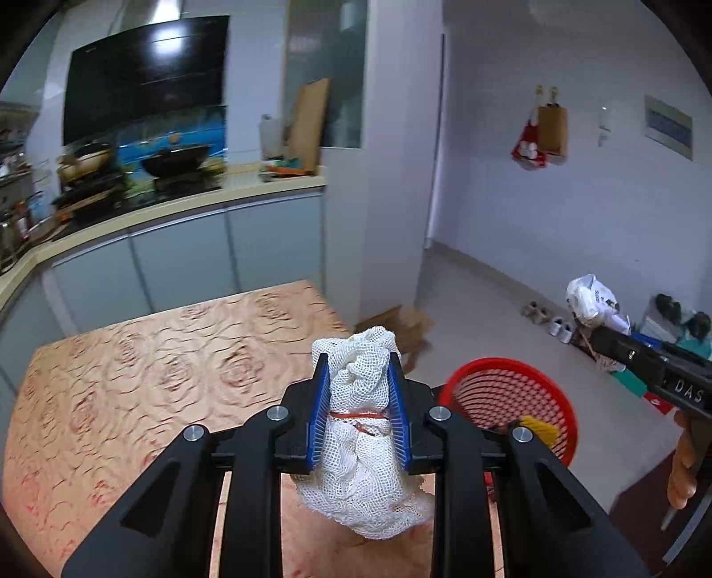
Along the camera's depth axis, how much farther is the surface at (489, 323) than the surface at (227, 231)?
Approximately 26.0in
Distance of the surface at (389, 366) from the lens?
Approximately 4.5in
Which object has the greater depth, the surface at (234, 341) or the surface at (536, 310)?
The surface at (536, 310)
Tell me which of the surface at (570, 205) and the surface at (168, 340) is more distant from the lens.
The surface at (570, 205)
